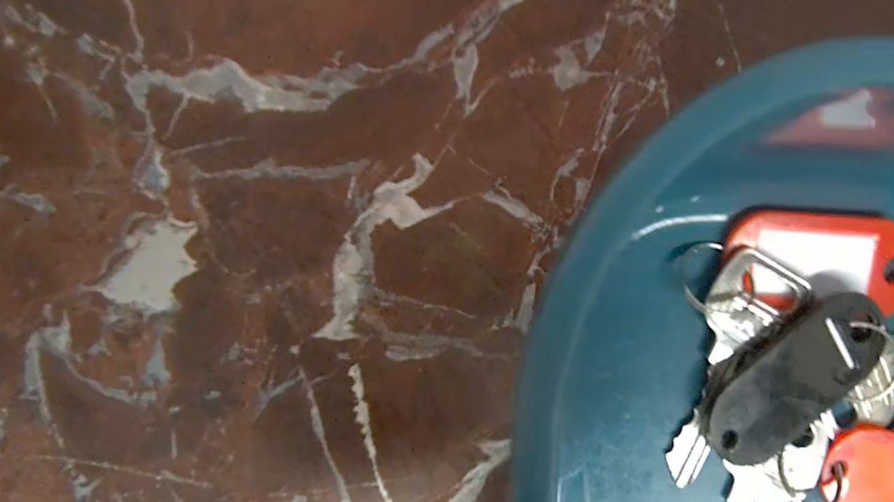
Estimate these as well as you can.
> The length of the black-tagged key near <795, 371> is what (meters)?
0.051 meters
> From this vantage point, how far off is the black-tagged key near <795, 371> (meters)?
0.147 meters
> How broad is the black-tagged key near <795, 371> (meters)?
0.022 meters
